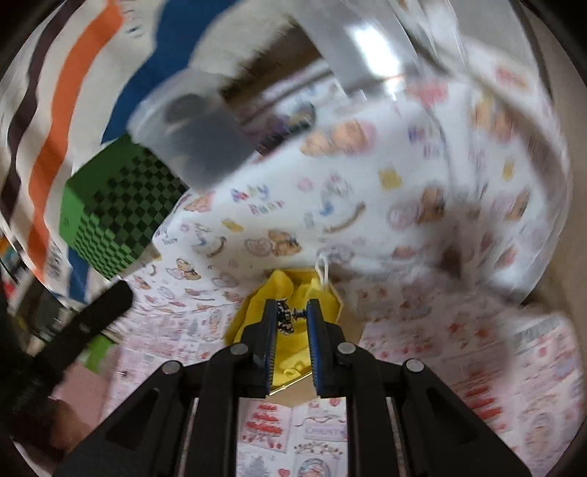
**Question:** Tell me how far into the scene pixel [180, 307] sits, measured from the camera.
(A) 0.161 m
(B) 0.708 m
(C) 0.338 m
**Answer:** (C) 0.338 m

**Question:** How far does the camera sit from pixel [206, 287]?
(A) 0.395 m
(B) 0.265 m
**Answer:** (B) 0.265 m

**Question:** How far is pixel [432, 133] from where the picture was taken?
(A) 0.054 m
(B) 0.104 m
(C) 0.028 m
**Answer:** (B) 0.104 m

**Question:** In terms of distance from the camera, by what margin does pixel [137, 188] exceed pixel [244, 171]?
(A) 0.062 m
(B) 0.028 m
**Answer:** (A) 0.062 m

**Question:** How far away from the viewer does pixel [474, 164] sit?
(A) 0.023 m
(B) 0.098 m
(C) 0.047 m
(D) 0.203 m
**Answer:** (B) 0.098 m

